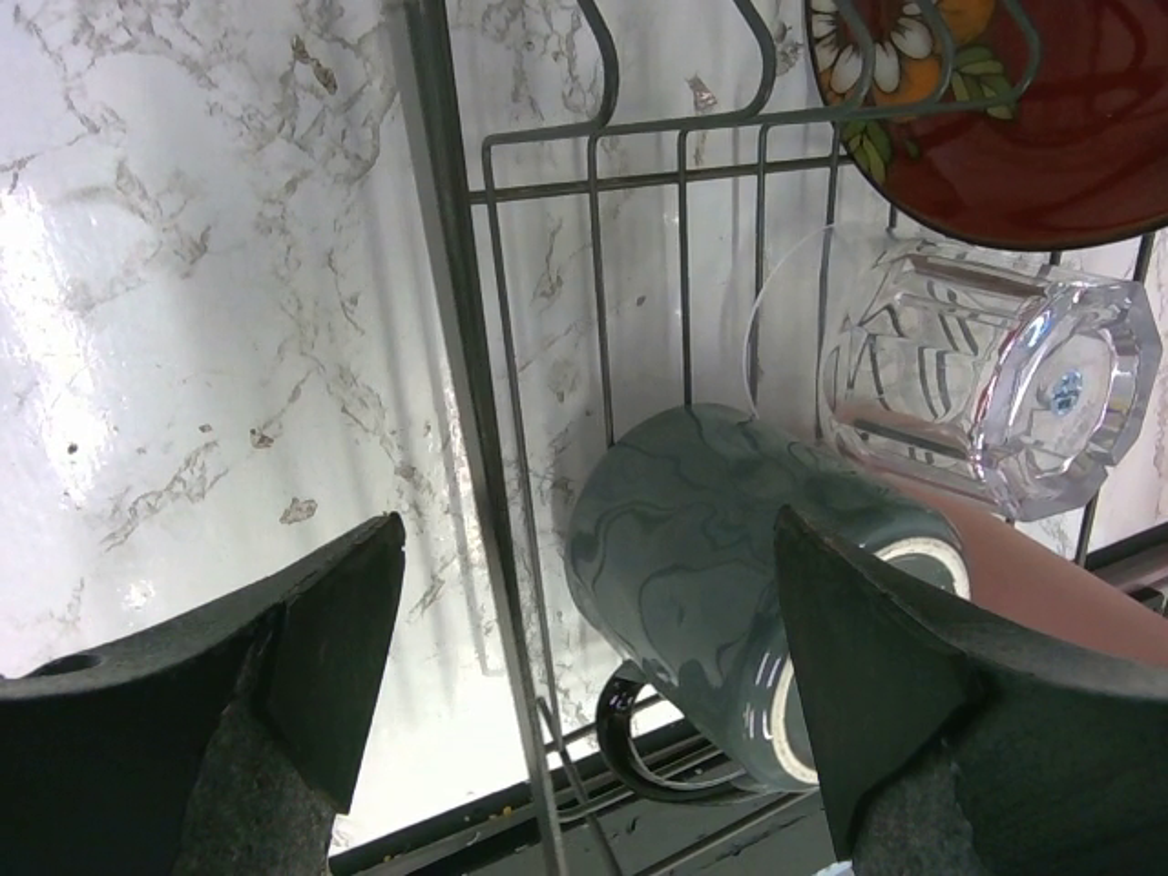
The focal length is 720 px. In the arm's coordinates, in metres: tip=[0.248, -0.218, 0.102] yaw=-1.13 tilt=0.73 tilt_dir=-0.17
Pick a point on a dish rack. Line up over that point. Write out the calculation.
Dish rack: pixel (427, 145)
Where the gripper would land: (458, 422)
Offset right in the image: about -0.005 m
Offset up in the image: about 0.082 m
Image right, in the arm's axes = (cos(yaw), sin(yaw)) = (cos(-1.13), sin(-1.13)) = (0.427, -0.904)
Image up, in the arm's axes = (-sin(yaw), cos(yaw)) = (0.904, 0.427)
Move = offset right * image right + offset up * image up = -0.005 * (0.427, -0.904) + 0.082 * (0.904, 0.427) = (0.072, 0.040) m
Target = tip + move = (0.248, -0.218) + (0.072, 0.040) = (0.320, -0.178) m
Distance to move = sqrt(0.072^2 + 0.040^2) = 0.082 m
Lined up already (within 0.02 m)? 0.082 >= 0.02, so no
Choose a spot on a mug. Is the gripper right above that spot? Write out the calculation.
Mug: pixel (670, 530)
Where the gripper would land: (458, 422)
Offset right in the image: about 0.033 m
Offset up in the image: about -0.014 m
Image right, in the arm's axes = (cos(yaw), sin(yaw)) = (cos(-1.13), sin(-1.13)) = (0.427, -0.904)
Image up, in the arm's axes = (-sin(yaw), cos(yaw)) = (0.904, 0.427)
Move = offset right * image right + offset up * image up = 0.033 * (0.427, -0.904) + (-0.014) * (0.904, 0.427) = (0.001, -0.036) m
Target = tip + move = (0.248, -0.218) + (0.001, -0.036) = (0.249, -0.254) m
Distance to move = sqrt(0.001^2 + (-0.036)^2) = 0.036 m
Lined up (within 0.02 m)? 0.036 >= 0.02, so no
